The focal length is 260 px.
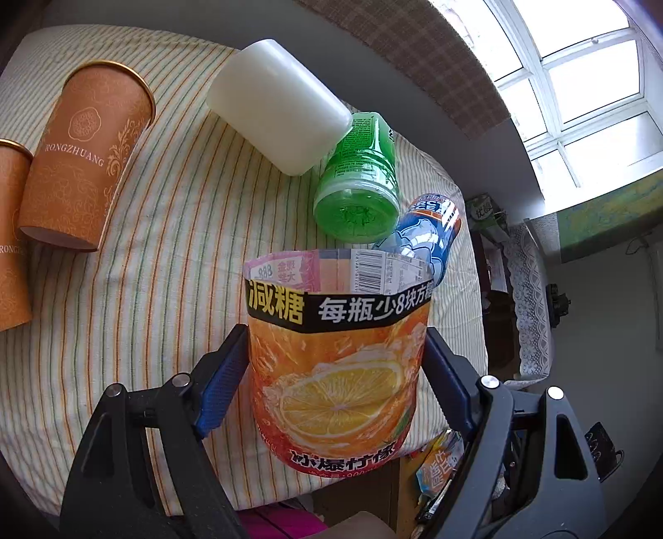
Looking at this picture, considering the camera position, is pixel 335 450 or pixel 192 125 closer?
pixel 335 450

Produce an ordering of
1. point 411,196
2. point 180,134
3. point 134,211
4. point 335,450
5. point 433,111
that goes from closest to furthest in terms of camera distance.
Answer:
point 335,450, point 134,211, point 180,134, point 411,196, point 433,111

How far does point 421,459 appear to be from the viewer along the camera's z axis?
1.788 feet

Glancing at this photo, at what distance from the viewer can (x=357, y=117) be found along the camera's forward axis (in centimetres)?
21.3

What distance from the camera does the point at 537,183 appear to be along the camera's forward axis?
0.631 m

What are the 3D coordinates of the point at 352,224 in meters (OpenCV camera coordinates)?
(0.015, -0.029, 0.192)

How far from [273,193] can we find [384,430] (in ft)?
0.565

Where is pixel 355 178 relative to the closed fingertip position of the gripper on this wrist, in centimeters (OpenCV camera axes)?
(1.6, -9.2, 3.7)

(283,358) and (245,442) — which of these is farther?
(245,442)

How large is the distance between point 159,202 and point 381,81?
40.2 centimetres

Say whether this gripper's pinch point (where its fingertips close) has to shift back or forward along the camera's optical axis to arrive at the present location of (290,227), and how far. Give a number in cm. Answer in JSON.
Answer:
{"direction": "forward", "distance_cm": 6.0}

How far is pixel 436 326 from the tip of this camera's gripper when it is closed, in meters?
0.197

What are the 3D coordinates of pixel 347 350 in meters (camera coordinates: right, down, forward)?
(0.005, 0.028, 0.077)

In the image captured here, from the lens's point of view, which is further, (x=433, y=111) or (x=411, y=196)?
(x=433, y=111)

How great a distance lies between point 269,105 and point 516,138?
62.1cm

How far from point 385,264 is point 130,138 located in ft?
0.456

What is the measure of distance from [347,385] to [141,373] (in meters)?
0.112

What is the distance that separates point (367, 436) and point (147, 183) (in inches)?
7.14

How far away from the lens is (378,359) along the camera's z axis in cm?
7.9

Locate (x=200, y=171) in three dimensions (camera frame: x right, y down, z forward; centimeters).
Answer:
(-9.2, -6.3, 15.3)

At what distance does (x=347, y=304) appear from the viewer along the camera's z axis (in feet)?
0.247

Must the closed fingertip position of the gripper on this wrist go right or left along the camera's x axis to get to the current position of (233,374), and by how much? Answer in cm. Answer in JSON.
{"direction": "left", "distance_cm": 4.0}

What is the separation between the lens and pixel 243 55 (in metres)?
0.118

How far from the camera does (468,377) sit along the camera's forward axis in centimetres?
7.6

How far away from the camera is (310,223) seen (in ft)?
0.671

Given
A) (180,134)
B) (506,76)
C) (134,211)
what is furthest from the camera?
(506,76)

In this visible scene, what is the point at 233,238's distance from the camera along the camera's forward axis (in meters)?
0.159
